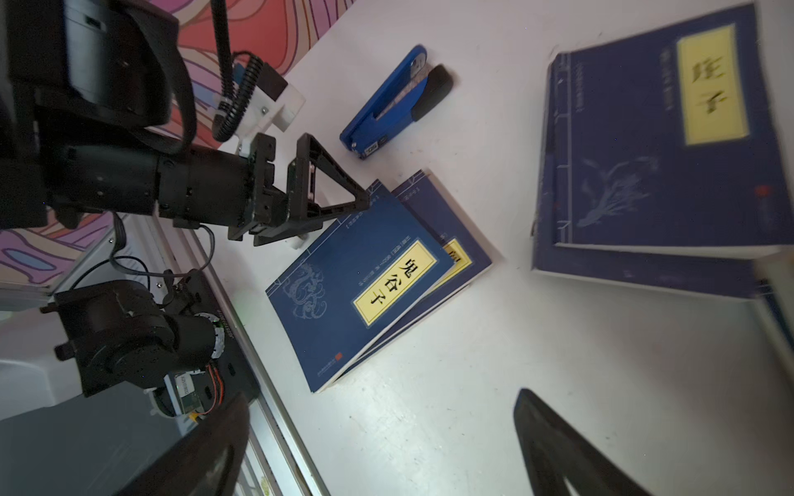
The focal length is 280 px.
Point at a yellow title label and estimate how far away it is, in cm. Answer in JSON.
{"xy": [414, 262], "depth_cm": 29.1}
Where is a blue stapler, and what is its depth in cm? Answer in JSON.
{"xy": [417, 85], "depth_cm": 34.9}
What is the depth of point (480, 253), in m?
0.281
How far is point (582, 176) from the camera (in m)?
0.247
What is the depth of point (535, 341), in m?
0.267
